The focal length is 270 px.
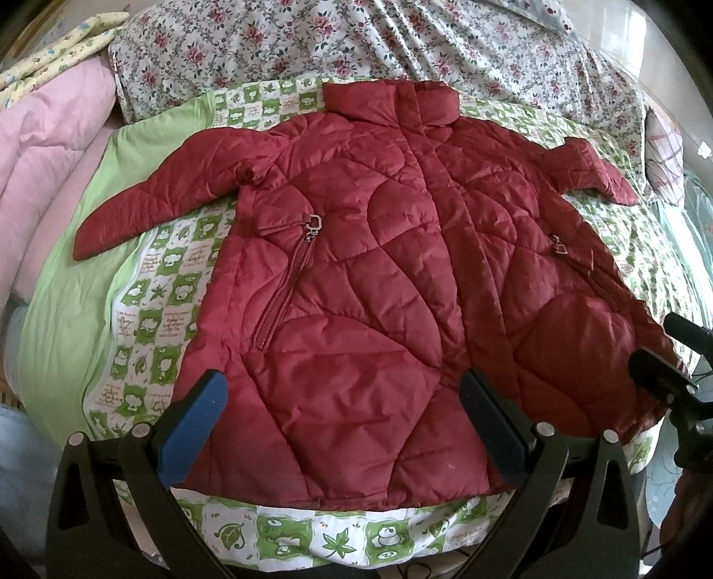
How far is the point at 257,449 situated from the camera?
0.15 m

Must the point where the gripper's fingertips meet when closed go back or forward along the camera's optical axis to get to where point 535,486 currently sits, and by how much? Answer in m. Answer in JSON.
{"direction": "back", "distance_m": 0.090}

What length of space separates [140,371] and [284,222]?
0.24 m

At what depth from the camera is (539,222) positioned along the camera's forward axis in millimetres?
290

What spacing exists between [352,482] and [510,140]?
54.4cm

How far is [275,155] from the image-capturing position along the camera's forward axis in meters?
0.33

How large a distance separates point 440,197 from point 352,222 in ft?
0.40

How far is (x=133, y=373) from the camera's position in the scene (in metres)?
0.24

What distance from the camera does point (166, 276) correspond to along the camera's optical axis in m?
0.30

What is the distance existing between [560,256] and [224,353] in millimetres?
354

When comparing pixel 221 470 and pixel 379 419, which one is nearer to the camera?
pixel 221 470

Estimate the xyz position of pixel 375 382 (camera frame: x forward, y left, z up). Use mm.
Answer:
(189, -23, -66)

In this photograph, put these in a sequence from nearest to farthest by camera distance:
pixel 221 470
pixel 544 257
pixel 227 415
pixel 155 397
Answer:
pixel 221 470
pixel 227 415
pixel 155 397
pixel 544 257

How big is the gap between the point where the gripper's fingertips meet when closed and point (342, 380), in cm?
6.5

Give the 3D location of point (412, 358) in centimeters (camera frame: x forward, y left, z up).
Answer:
(21.7, -5.7, -5.5)

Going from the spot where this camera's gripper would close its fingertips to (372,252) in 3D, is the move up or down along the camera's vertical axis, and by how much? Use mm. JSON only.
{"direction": "up", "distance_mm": 72}

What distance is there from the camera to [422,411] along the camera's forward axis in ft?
0.61

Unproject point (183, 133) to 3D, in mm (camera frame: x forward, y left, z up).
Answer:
(474, 364, 360)

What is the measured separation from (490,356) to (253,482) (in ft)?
0.69

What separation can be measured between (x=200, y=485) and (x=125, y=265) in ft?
1.09

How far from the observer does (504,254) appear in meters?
0.26

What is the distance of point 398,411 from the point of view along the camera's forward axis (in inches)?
7.08

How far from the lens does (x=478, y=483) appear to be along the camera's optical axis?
0.15 metres

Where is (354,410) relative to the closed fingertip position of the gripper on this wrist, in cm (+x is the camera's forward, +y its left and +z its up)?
(4.4, -0.8, -4.6)

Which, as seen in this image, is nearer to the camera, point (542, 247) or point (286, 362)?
point (286, 362)

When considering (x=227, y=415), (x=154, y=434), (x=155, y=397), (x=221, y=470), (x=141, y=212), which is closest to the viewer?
(x=154, y=434)

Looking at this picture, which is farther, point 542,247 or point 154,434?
point 542,247
